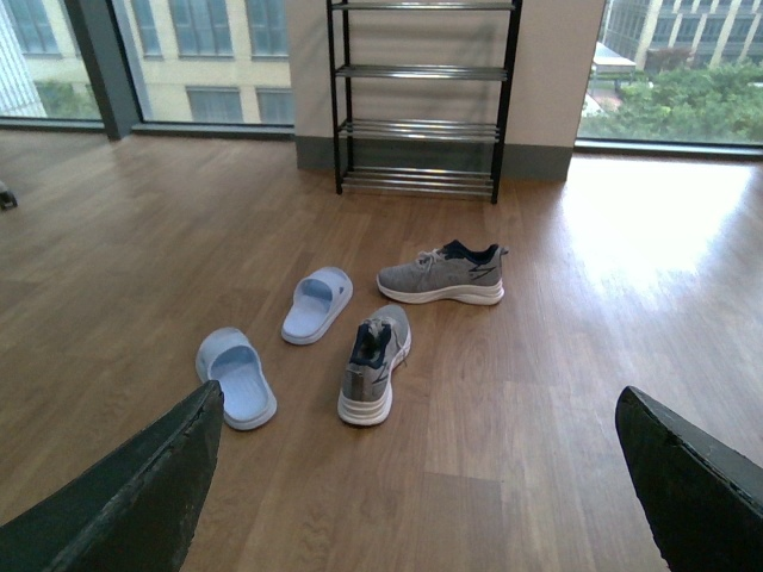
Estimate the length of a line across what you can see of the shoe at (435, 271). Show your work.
Real size: about 24.6 cm
Edge pixels: (380, 271), (501, 273)
Apparent size = sqrt((501 - 380)^2 + (273 - 271)^2) = 121 px
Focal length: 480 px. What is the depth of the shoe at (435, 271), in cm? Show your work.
Distance = focal length * real size / apparent size = 480 * 24.6 / 121 = 97.6 cm
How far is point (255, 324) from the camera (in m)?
0.944
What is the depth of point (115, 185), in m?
1.553
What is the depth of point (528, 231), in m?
1.303
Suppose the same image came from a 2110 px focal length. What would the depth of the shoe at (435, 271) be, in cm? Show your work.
Distance = focal length * real size / apparent size = 2110 * 24.6 / 121 = 429.0 cm
